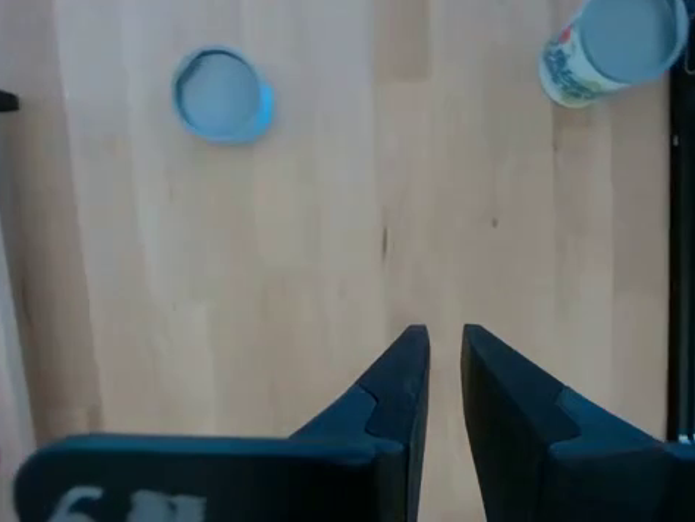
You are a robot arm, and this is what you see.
Reading across the image the way English is read, which one comes later, the pale-labelled can at column 615, row 47 or the blue-rimmed can at column 223, row 96? Format: JSON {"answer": "the pale-labelled can"}
To drag the blue-rimmed can at column 223, row 96 away from the centre of the photo, which way should it be pulled, left or right? Format: JSON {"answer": "left"}
